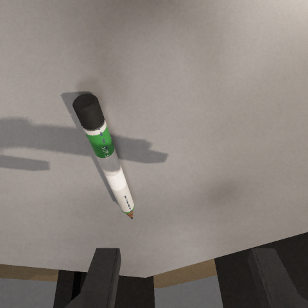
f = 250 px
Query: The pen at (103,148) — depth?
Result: roughly 0.123 m
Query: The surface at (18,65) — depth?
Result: roughly 0.096 m
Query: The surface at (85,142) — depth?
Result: roughly 0.135 m
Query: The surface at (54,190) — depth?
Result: roughly 0.175 m
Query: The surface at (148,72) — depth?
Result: roughly 0.101 m
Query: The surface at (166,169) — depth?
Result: roughly 0.161 m
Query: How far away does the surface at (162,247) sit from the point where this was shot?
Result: roughly 0.305 m
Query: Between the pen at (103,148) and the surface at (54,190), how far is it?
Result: roughly 0.073 m
